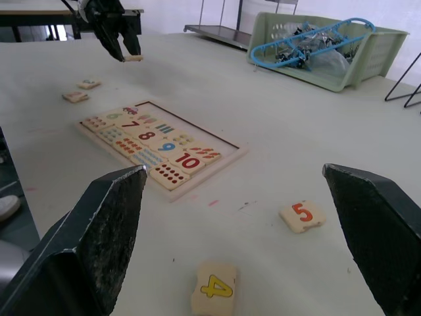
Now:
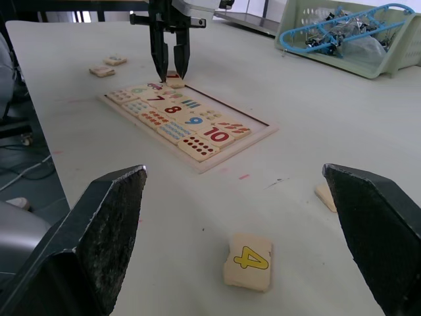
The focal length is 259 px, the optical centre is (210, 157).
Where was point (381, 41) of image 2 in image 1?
[346, 54]
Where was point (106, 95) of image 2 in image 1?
[82, 122]
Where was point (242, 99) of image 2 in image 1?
[214, 120]
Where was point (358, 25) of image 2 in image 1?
[324, 39]
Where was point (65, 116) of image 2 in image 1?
[38, 148]
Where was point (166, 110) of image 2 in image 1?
[140, 136]
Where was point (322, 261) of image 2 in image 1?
[283, 284]
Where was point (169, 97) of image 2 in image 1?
[143, 122]
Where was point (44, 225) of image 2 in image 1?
[21, 253]
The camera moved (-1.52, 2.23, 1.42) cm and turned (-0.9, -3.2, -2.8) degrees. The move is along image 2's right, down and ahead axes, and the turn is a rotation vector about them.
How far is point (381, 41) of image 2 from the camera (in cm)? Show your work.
Match in image 1: (346, 54)
Lens distortion: small
Corrected for the turn = (346, 54) rotated by (0.9, 3.2, 2.8) degrees = (371, 53)
Parallax in y = 53 - 41 = 12 px
Pixels from centre = 53 - 157 = -104 px
Depth = (focal length * move down - pixels from centre * move ahead) / parallax = (259 * 2.23 - (-104) * 1.42) / 12 = (577.57 - (-147.68)) / 12 = 725.25 / 12 = 60.4 cm
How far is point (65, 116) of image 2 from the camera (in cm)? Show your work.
Match in image 1: (38, 148)
Lens distortion: small
Corrected for the turn = (38, 148) rotated by (0.9, 3.2, 2.8) degrees = (59, 137)
Parallax in y = 137 - 116 = 21 px
Pixels from centre = 137 - 157 = -20 px
Depth = (focal length * move down - pixels from centre * move ahead) / parallax = (259 * 2.23 - (-20) * 1.42) / 21 = (577.57 - (-28.4)) / 21 = 605.97 / 21 = 28.9 cm
